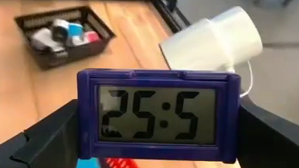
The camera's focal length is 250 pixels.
From this photo, how wide is the small purple digital clock at (157, 116), in cm?

About 3.3 centimetres across.

how far away is the small purple digital clock at (157, 116) from the camera in this shot
Report lengths in cm.

That's 9.2 centimetres.

what length is the small purple digital clock at (157, 116)
Report lengths in cm.

About 5.9 centimetres.

